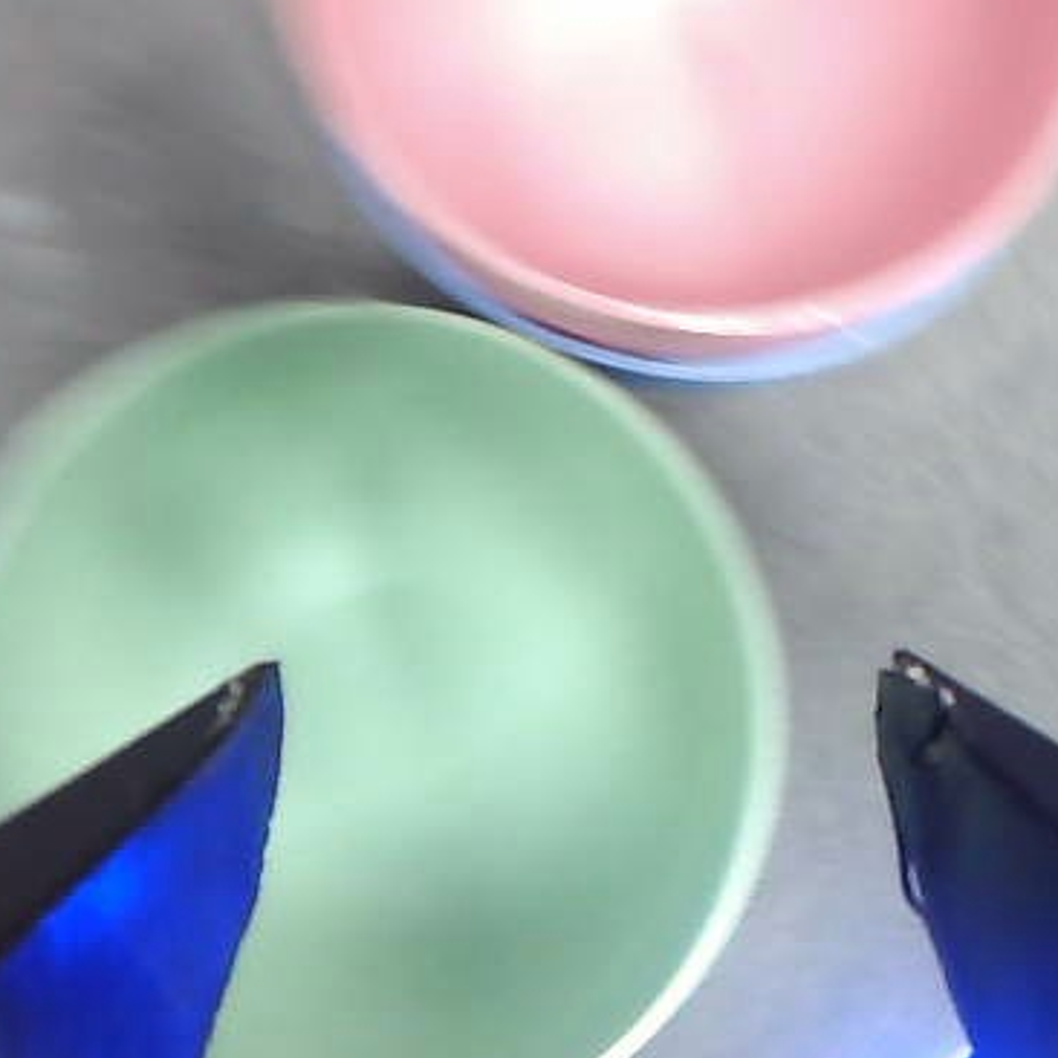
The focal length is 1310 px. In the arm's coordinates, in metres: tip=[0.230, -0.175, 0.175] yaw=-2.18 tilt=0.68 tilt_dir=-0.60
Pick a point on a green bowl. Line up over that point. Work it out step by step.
Green bowl: pixel (495, 579)
Going straight down, the gripper lands at: (594, 796)
Error right in the picture ≈ -0.021 m
Error up in the picture ≈ 0.046 m
Picture right, in the arm's axes = (cos(yaw), sin(yaw)) = (cos(-2.18), sin(-2.18)) = (-0.572, -0.820)
Picture up, in the arm's axes = (-sin(yaw), cos(yaw)) = (0.820, -0.572)
Move = error right * picture right + error up * picture up = -0.021 * (-0.572, -0.820) + 0.046 * (0.820, -0.572) = (0.050, -0.009) m
New position = tip + move = (0.230, -0.175) + (0.050, -0.009) = (0.280, -0.184) m
Distance to move = sqrt(0.050^2 + (-0.009)^2) = 0.051 m
Already lined up (within 0.02 m)? 0.051 >= 0.02, so no
